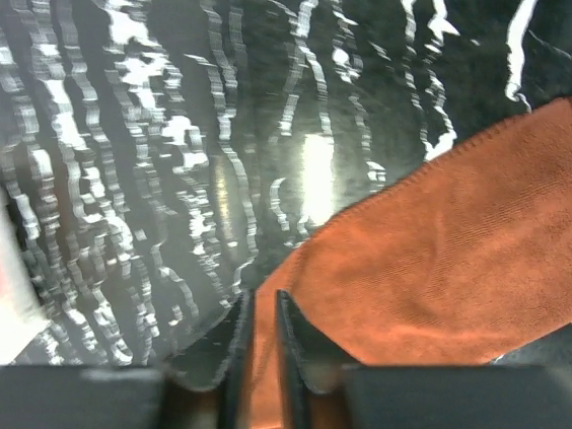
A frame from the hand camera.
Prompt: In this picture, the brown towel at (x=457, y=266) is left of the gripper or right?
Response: Right!

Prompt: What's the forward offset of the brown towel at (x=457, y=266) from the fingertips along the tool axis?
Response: 6.5cm forward.

